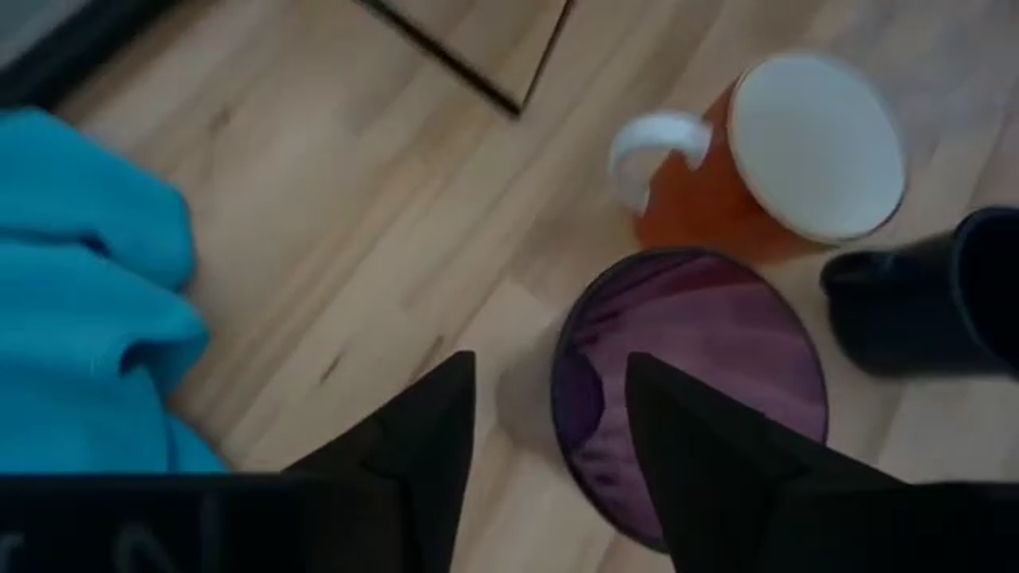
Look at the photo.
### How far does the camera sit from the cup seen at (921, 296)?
around 28.7 cm

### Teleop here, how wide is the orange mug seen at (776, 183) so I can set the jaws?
around 8.2 cm

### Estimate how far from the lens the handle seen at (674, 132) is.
around 23.6 cm

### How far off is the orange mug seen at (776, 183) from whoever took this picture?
around 22.3 cm

